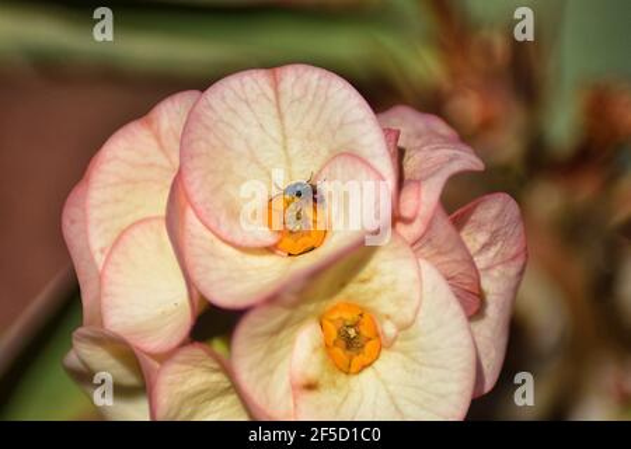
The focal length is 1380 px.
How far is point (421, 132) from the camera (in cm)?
18.8
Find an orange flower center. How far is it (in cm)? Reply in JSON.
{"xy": [351, 337], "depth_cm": 17.2}
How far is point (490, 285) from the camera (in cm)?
18.0
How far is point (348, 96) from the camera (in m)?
0.173
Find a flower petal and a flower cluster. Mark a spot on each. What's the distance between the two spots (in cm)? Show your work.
Flower petal: at (257, 265), depth ≈ 17.5 cm
Flower cluster: at (290, 271), depth ≈ 16.8 cm
Difference across the image ≈ 0.4 cm
Depth difference = 17.5 − 16.8 = 0.7 cm
Total distance = √(difference across the image² + depth difference²) = √(0.4² + 0.7²) = 0.8 cm
